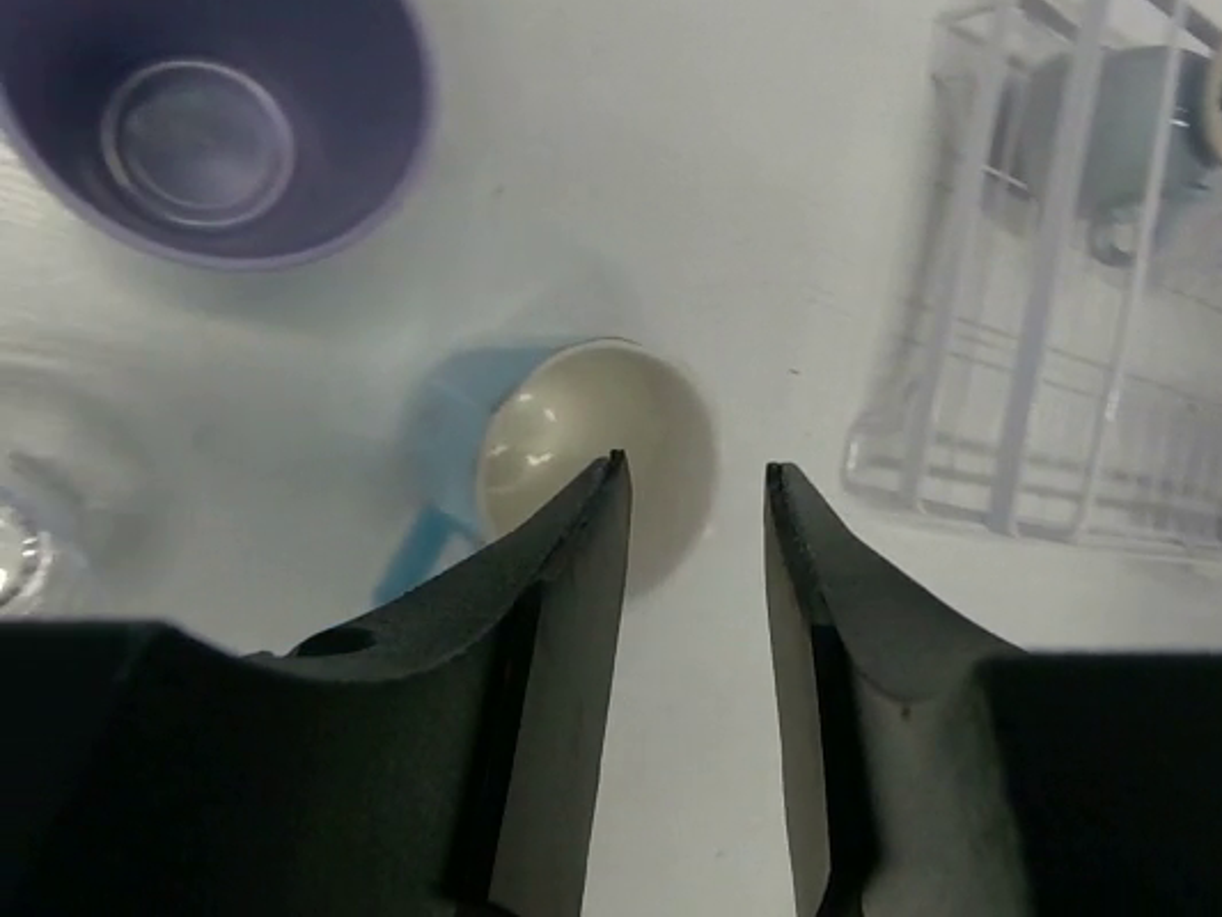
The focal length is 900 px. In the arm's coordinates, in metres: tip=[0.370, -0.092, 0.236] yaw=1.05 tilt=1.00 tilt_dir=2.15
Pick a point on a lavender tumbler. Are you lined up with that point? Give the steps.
Lavender tumbler: at (216, 90)
Where the gripper would land, going straight down: (371, 398)
Error right in the picture: about -0.051 m
Error up in the picture: about 0.105 m
Picture right, in the arm's axes = (cos(yaw), sin(yaw)) = (cos(1.05), sin(1.05)) = (0.498, 0.867)
Picture up, in the arm's axes = (-sin(yaw), cos(yaw)) = (-0.867, 0.498)
Move = error right * picture right + error up * picture up = -0.051 * (0.498, 0.867) + 0.105 * (-0.867, 0.498) = (-0.116, 0.008) m
New position = tip + move = (0.370, -0.092) + (-0.116, 0.008) = (0.254, -0.084) m
Length of the move = sqrt((-0.116)^2 + 0.008^2) = 0.116 m
Lined up (within 0.02 m)? 0.116 >= 0.02, so no
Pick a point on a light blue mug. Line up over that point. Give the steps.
Light blue mug: at (542, 434)
Where the gripper would land, going straight down: (371, 398)
Error right in the picture: about 0.067 m
Error up in the picture: about -0.017 m
Picture right, in the arm's axes = (cos(yaw), sin(yaw)) = (cos(1.05), sin(1.05)) = (0.498, 0.867)
Picture up, in the arm's axes = (-sin(yaw), cos(yaw)) = (-0.867, 0.498)
Move = error right * picture right + error up * picture up = 0.067 * (0.498, 0.867) + (-0.017) * (-0.867, 0.498) = (0.048, 0.050) m
New position = tip + move = (0.370, -0.092) + (0.048, 0.050) = (0.418, -0.042) m
Length of the move = sqrt(0.048^2 + 0.050^2) = 0.069 m
Lined up to begin with (within 0.02 m)? 0.069 >= 0.02, so no
